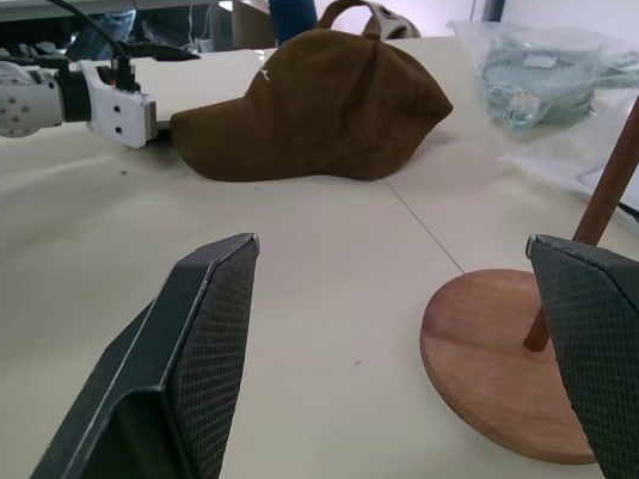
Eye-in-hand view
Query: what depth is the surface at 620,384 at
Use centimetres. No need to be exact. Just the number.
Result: 7
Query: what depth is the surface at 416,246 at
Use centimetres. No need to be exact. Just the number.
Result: 42
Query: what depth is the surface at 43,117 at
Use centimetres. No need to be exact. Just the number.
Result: 41
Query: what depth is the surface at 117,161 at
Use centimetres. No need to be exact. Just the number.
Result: 49
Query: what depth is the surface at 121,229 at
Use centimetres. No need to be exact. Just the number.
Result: 41
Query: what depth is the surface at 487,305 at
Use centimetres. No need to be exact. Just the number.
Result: 35
